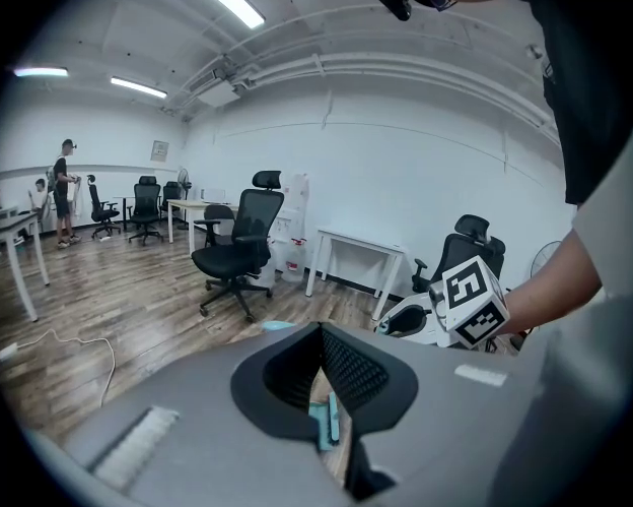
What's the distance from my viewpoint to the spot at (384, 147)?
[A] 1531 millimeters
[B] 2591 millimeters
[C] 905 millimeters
[A]

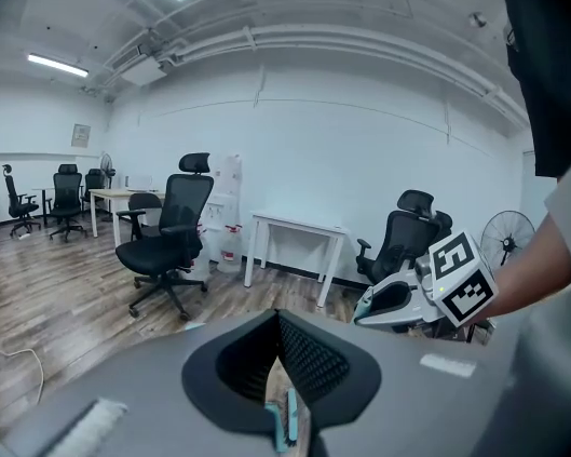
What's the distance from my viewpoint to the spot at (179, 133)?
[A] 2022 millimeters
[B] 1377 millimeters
[A]

